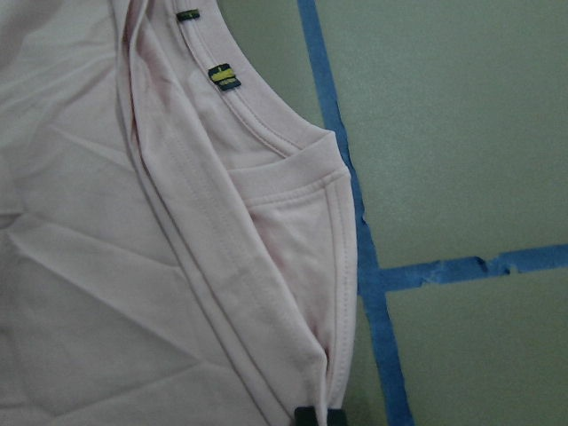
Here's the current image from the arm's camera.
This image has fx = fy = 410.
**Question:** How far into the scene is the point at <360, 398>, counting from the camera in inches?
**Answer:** 6.1

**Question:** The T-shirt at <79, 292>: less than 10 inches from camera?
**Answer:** yes

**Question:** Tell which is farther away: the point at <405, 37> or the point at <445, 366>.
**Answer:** point at <405, 37>

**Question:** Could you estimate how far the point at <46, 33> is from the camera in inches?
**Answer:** 8.9

